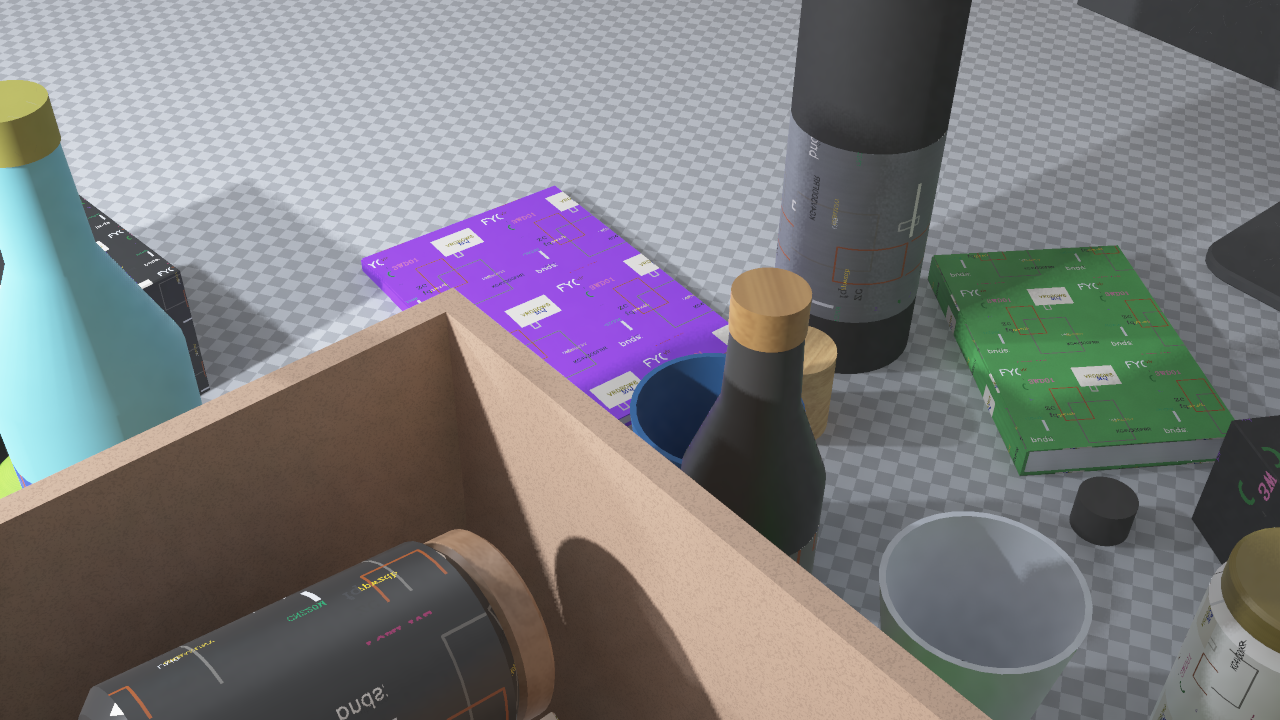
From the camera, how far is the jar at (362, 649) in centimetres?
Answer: ~40.9 cm
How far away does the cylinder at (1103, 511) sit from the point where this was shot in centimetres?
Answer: ~69.9 cm
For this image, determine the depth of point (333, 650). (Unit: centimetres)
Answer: ~40.6 cm
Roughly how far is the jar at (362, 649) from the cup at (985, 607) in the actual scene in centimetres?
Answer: ~33.0 cm
